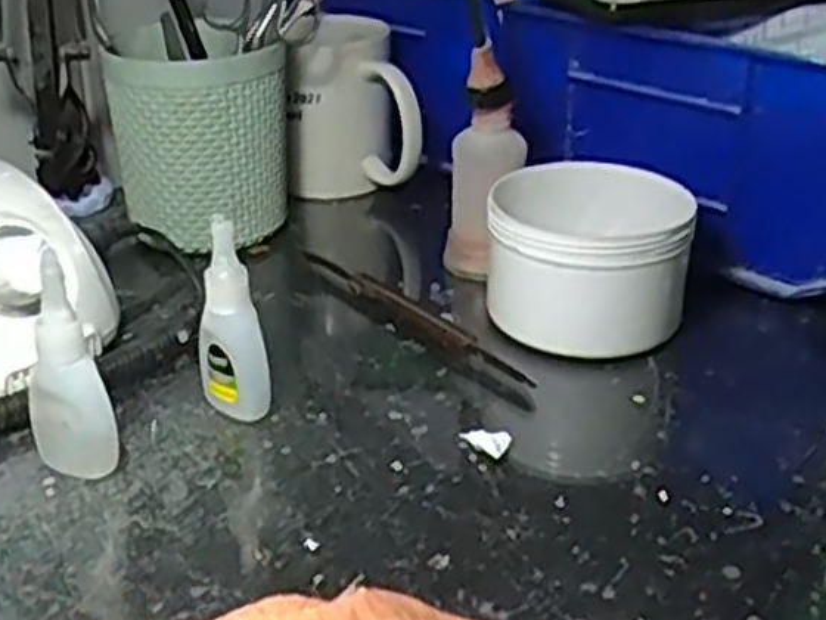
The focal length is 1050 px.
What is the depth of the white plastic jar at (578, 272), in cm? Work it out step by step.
Edges: (488, 260), (689, 260)
Physical size parallel to the image plane ≈ 9.3 cm
Size in the image = 689 − 488 = 201 px
Distance from the camera = focal length × physical size ÷ size in the image = 1050 × 9.3 ÷ 201 = 48.6 cm
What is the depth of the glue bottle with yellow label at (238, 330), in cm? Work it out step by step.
Edges: (213, 216), (248, 423)
Physical size parallel to the image plane ≈ 8.4 cm
Size in the image = √((248 − 213)² + (423 − 216)²) = 210 px
Distance from the camera = focal length × physical size ÷ size in the image = 1050 × 8.4 ÷ 210 = 42.0 cm
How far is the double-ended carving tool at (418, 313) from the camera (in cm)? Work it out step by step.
Edges: (312, 268), (530, 378)
Physical size parallel to the image plane ≈ 11.7 cm
Size in the image = √((530 − 312)² + (378 − 268)²) = 244 px
Distance from the camera = focal length × physical size ÷ size in the image = 1050 × 11.7 ÷ 244 = 50.3 cm
